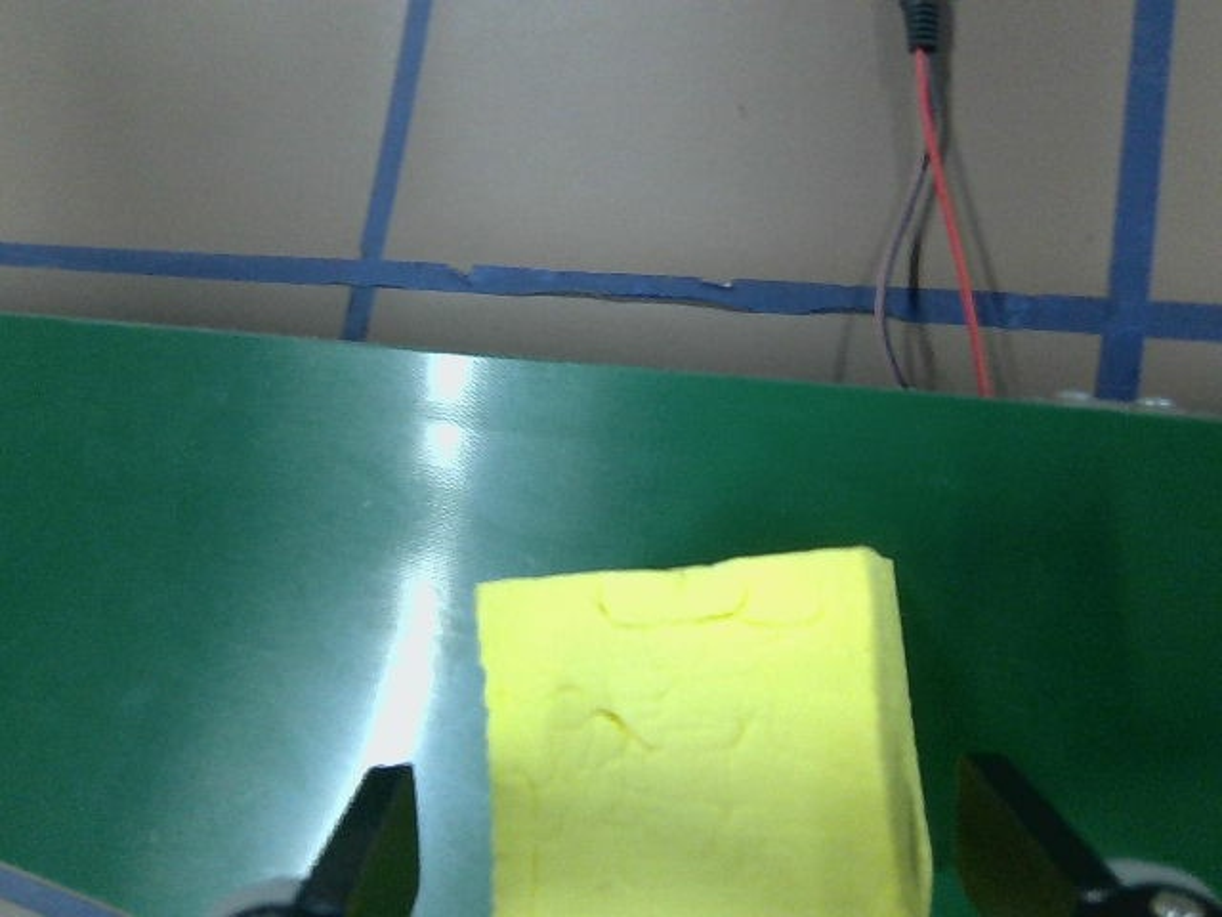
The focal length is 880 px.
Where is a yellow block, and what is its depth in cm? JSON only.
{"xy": [697, 736], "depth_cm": 13.9}
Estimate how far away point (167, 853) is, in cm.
21.7
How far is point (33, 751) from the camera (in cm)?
23.5
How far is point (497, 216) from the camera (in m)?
0.29
